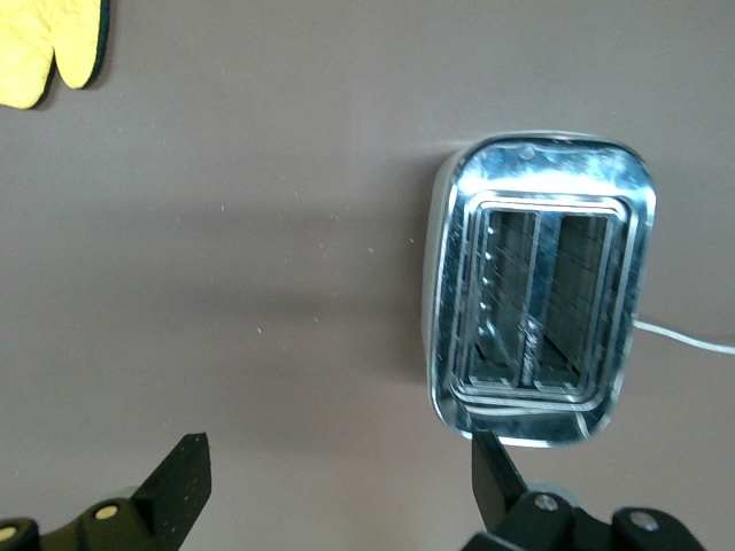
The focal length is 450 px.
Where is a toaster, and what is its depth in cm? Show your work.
Location: (540, 310)
Endpoints: (509, 443), (553, 134)
Span in pixels = √((553 − 509)² + (443 − 134)²) = 312 px
Real span ≈ 24.4 cm
Distance = focal length × real span ÷ span in pixels = 450 × 24.4 ÷ 312 = 35.2 cm
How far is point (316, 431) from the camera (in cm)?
57.7
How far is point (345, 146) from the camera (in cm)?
49.7
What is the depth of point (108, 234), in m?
0.540
